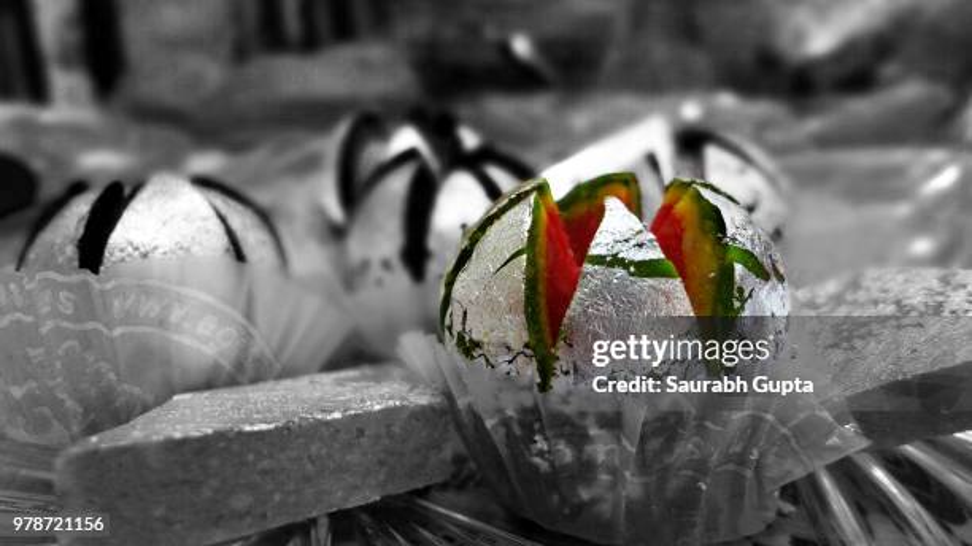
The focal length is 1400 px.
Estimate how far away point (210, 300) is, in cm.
22.9
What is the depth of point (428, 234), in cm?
26.6
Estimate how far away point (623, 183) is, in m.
0.210
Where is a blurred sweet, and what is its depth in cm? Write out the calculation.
Position in the image: (148, 226)
Edges: (30, 235), (269, 223)
Size in the image = √((269 - 30)² + (235 - 223)²) = 239 px
Physical size ≈ 4.0 cm
Depth = focal length × physical size / size in the image = 1400 × 4.0 / 239 = 23.4 cm
